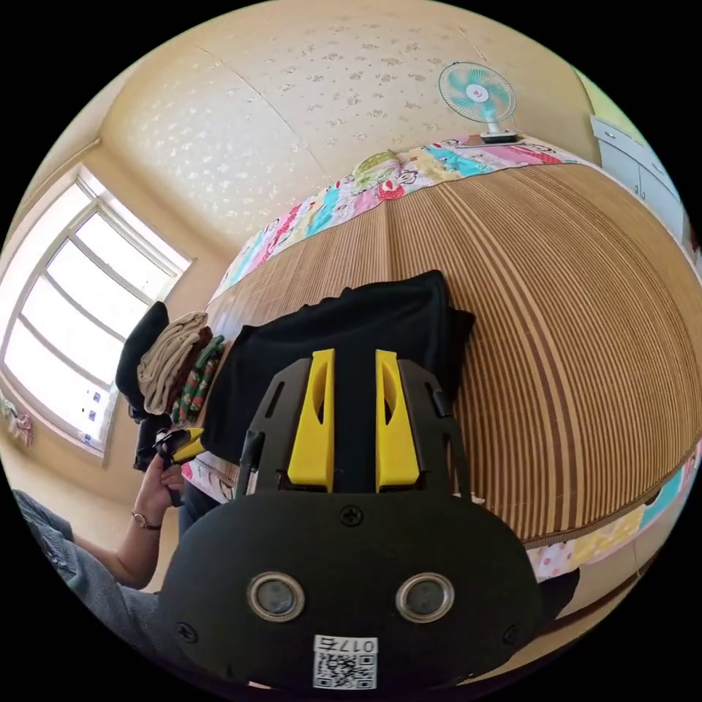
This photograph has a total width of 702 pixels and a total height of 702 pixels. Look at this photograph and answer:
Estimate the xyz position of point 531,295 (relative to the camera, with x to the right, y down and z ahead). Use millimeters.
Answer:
(270, -94, 230)

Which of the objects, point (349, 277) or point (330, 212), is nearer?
point (349, 277)

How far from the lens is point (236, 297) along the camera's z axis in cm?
86.6

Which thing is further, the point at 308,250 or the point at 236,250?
the point at 236,250

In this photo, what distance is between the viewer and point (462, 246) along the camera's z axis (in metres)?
0.342

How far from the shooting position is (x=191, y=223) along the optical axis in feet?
4.366

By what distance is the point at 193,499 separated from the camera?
39.7cm

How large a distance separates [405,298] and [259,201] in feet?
5.510

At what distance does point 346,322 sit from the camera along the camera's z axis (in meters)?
0.350

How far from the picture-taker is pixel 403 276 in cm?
38.3

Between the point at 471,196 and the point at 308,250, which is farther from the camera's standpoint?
the point at 308,250

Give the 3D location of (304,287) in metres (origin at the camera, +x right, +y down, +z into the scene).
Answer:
(-0.136, -0.200, 0.559)

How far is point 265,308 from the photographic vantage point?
62.9 cm

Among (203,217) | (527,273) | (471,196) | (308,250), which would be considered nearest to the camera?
(527,273)

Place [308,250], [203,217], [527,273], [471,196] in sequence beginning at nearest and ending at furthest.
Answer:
[527,273] < [471,196] < [308,250] < [203,217]

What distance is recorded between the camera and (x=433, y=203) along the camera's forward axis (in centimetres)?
46.1

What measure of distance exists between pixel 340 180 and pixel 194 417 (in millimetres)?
1515

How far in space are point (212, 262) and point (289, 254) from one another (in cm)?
148.8

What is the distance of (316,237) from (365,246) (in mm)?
312

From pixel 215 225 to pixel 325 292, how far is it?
1.802 m

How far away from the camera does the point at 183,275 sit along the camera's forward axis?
1.402 m

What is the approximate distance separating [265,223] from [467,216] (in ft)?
5.406

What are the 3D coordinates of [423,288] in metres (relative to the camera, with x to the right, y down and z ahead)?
(0.112, -0.108, 0.300)
